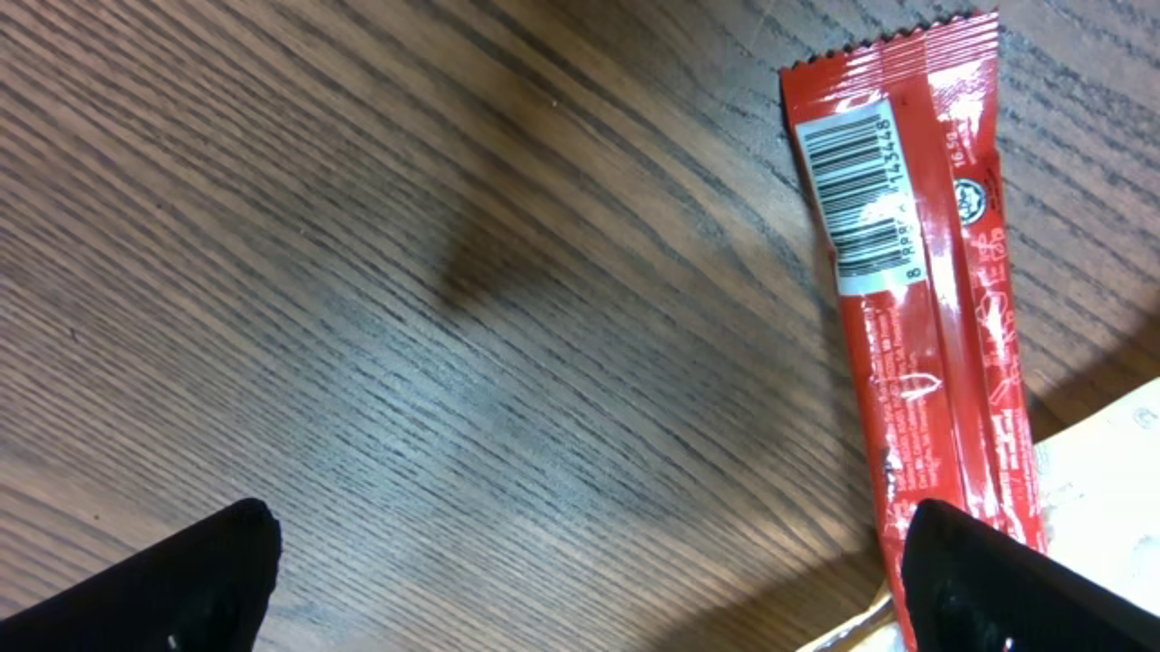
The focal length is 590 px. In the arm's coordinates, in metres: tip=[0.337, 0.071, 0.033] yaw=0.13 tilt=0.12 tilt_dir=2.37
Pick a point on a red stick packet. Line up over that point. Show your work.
Red stick packet: pixel (892, 102)
Spot straight below the gripper: (592, 413)
Error right in the picture ≈ 0.051 m
Error up in the picture ≈ 0.067 m
Picture right, in the arm's axes = (cos(yaw), sin(yaw)) = (cos(0.13), sin(0.13)) = (0.992, 0.130)
Picture up, in the arm's axes = (-sin(yaw), cos(yaw)) = (-0.130, 0.992)
Move = error right · picture right + error up · picture up = 0.051 · (0.992, 0.130) + 0.067 · (-0.130, 0.992) = (0.042, 0.073) m
Goal = tip + move = (0.337, 0.071) + (0.042, 0.073) = (0.379, 0.144) m
Length of the move = √(0.042² + 0.073²) = 0.084 m
Lined up to begin with (within 0.02 m)? 0.084 ≥ 0.02, so no
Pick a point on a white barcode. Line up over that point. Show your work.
White barcode: pixel (852, 151)
Spot straight below the gripper: (592, 413)
Error right in the picture ≈ 0.045 m
Error up in the picture ≈ 0.059 m
Picture right, in the arm's axes = (cos(yaw), sin(yaw)) = (cos(0.13), sin(0.13)) = (0.992, 0.130)
Picture up, in the arm's axes = (-sin(yaw), cos(yaw)) = (-0.130, 0.992)
Move = error right · picture right + error up · picture up = 0.045 · (0.992, 0.130) + 0.059 · (-0.130, 0.992) = (0.037, 0.064) m
Goal = tip + move = (0.337, 0.071) + (0.037, 0.064) = (0.374, 0.135) m
Length of the move = √(0.037² + 0.064²) = 0.074 m
Lined up to begin with (within 0.02 m)? 0.074 ≥ 0.02, so no
